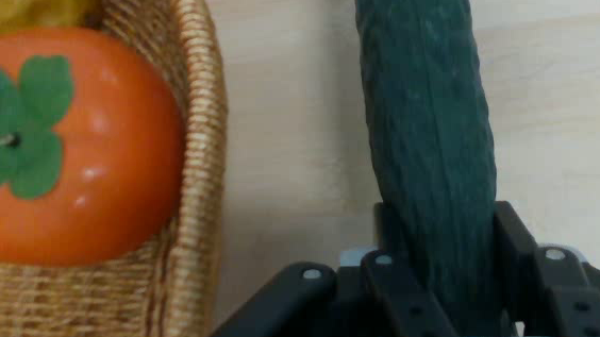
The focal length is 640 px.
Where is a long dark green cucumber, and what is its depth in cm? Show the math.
Position in the image: (423, 96)
Edges: (369, 130), (487, 114)
Size in pixels = √((487 - 369)² + (130 - 114)²) = 119 px
True size ≈ 3.4 cm
Depth = focal length · true size / size in pixels = 640 · 3.4 / 119 = 18.3 cm
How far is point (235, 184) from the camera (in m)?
0.264
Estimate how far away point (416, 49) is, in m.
0.182
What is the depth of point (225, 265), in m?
0.256
